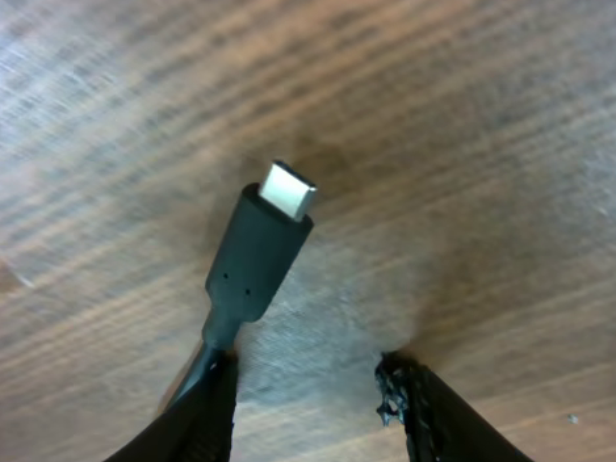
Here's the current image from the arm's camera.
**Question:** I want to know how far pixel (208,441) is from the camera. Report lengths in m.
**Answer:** The camera is 0.074 meters from pixel (208,441).

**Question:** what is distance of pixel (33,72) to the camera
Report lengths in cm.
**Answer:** About 6.2 centimeters from the camera.

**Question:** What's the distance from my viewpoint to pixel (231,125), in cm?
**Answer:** Somewhere near 6.6 centimeters.

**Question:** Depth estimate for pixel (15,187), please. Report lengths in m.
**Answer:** Looks like 0.072 meters.

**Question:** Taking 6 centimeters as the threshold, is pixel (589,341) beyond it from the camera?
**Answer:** Yes.

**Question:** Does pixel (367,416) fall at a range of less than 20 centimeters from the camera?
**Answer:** Yes.

